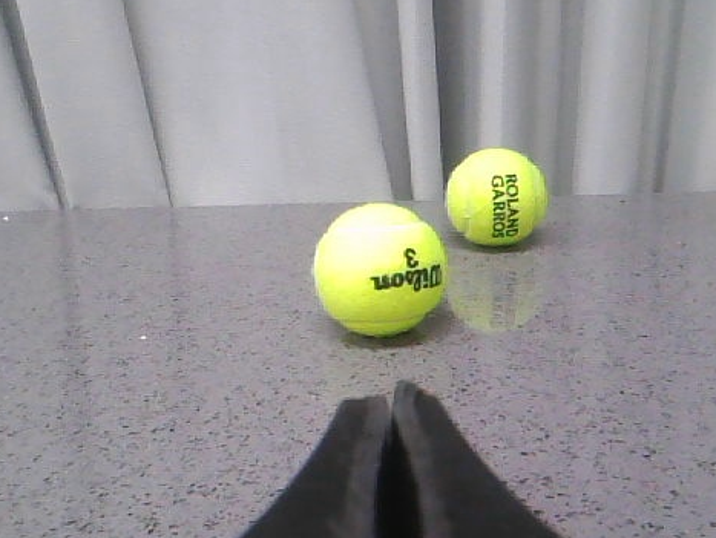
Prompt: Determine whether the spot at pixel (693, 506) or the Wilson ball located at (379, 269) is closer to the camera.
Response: The spot at pixel (693, 506).

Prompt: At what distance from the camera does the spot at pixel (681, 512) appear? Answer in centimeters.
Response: 24.9 cm.

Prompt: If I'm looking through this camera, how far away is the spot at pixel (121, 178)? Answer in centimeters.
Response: 68.0 cm.

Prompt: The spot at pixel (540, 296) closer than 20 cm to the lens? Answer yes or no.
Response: No.

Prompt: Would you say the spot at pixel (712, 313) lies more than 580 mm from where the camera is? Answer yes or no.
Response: No.

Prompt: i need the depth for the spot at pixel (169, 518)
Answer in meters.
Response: 0.267 m.

